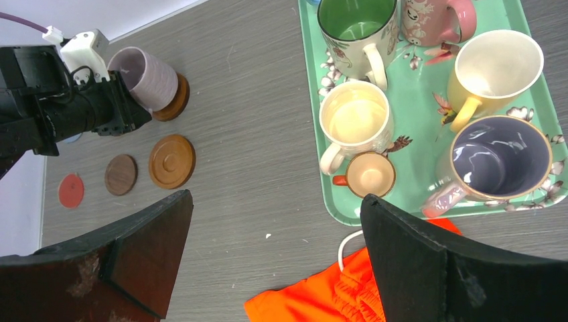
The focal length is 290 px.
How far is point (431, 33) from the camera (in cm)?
40.5
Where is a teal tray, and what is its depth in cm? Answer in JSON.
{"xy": [418, 76], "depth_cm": 44.0}
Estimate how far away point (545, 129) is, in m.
0.370
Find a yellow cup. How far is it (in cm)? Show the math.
Pixel: (500, 60)
Edge pixels: (467, 43), (505, 104)
Size in the image = √((505 − 467)² + (104 − 43)²) = 72 px
Actual size ≈ 8.2 cm
Distance from the camera = focal length × actual size / size in the image = 290 × 8.2 / 72 = 33.0 cm
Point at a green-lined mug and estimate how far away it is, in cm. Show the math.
Pixel: (358, 21)
Edge pixels: (327, 45), (395, 45)
Size in the image = 395 − 327 = 68 px
Actual size ≈ 9.9 cm
Distance from the camera = focal length × actual size / size in the image = 290 × 9.9 / 68 = 42.2 cm
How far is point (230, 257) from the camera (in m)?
0.504
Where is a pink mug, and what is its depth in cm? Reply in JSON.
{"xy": [431, 16], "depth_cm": 37.2}
